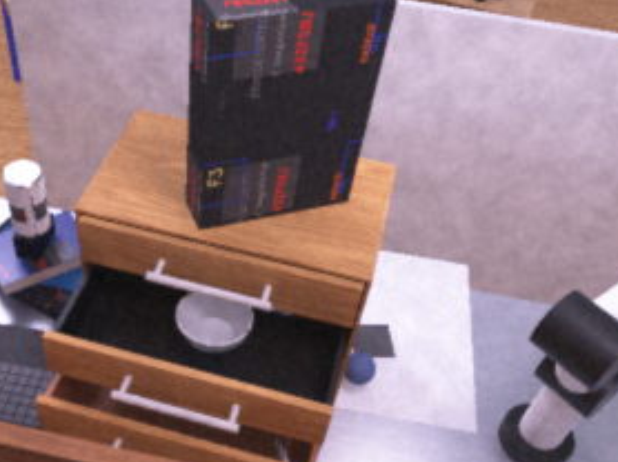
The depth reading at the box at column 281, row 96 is 0.83 metres.
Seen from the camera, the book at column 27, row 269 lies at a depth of 1.28 metres.
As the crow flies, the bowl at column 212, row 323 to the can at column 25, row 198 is 0.43 metres.
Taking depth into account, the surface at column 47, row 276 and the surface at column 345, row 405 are 0.58 metres apart.
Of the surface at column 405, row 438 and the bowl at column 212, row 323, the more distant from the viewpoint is the surface at column 405, row 438.
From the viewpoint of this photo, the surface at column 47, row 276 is 1.30 metres away.
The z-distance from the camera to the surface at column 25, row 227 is 1.24 metres.
